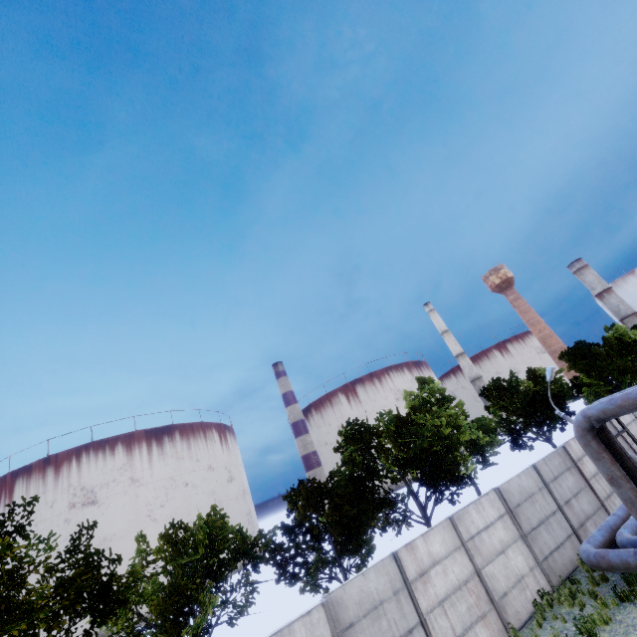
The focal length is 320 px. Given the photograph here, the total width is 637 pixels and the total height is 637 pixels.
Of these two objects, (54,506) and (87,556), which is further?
(54,506)

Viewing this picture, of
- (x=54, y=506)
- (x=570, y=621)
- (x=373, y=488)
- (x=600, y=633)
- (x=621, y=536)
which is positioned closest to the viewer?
(x=600, y=633)

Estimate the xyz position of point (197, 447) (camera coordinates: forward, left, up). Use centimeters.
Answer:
(7088, 2691, -2868)

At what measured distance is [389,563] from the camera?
10.6 metres

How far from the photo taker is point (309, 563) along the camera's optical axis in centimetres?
1472

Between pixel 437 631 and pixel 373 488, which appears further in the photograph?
pixel 373 488

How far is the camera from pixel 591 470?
1641 centimetres

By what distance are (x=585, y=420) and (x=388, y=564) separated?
26.3 feet

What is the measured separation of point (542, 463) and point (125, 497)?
67870 mm

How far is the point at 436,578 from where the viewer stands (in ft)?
35.6

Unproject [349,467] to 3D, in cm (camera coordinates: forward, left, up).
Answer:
(1510, -149, -706)

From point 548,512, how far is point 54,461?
76.1 metres

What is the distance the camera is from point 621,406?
9.54 m

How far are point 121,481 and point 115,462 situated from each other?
3763mm

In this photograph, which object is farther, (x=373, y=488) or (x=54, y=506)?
(x=54, y=506)

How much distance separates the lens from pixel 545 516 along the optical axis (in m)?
13.7

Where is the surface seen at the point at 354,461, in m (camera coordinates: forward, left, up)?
(15.16, -1.73, -6.80)

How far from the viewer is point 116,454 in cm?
6141

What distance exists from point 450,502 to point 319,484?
6646 millimetres

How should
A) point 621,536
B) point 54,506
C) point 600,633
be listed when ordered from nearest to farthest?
point 600,633 < point 621,536 < point 54,506

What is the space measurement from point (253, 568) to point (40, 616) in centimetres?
918

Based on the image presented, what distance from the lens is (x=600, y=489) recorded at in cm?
1588

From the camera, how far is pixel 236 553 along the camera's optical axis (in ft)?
45.5
